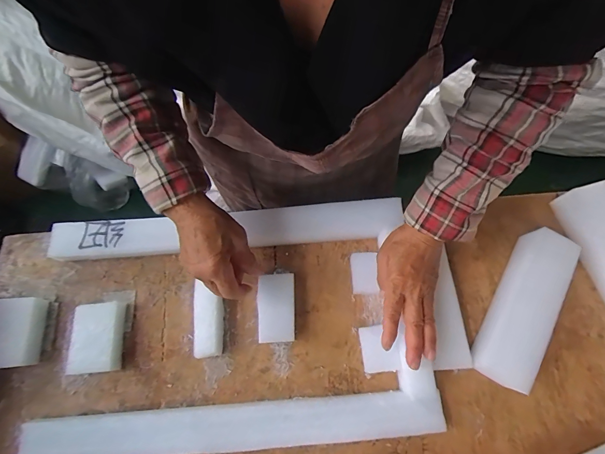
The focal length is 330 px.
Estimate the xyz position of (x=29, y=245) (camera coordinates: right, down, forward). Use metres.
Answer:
(-0.401, 0.027, 0.477)

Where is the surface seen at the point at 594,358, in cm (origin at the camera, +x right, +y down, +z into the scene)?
(37.1, 16.7, 41.4)

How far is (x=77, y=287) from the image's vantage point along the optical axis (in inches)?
17.86

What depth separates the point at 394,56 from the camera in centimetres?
21.2

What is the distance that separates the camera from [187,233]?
1.130 feet

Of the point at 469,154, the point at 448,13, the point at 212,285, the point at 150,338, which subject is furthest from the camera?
the point at 150,338

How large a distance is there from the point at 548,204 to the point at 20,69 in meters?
1.382

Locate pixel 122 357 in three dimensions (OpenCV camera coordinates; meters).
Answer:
(-0.233, 0.169, 0.421)

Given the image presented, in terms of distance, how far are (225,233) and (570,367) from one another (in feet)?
1.513

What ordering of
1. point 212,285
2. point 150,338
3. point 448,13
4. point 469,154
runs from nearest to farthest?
1. point 448,13
2. point 469,154
3. point 212,285
4. point 150,338

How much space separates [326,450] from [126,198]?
1229 millimetres

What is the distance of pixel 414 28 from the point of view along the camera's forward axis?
202mm

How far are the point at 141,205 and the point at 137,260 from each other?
3.176ft

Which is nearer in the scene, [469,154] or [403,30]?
[403,30]

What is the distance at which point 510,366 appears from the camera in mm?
365

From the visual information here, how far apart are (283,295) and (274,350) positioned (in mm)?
76

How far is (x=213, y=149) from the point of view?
443 mm

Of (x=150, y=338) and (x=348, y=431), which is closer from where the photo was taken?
(x=348, y=431)

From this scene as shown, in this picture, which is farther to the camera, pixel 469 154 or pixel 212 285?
pixel 212 285

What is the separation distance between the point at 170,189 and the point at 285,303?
19.1cm

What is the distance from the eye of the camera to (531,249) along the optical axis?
0.414 metres

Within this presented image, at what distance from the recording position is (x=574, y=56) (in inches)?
10.67

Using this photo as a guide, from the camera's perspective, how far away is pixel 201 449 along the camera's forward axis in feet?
1.189
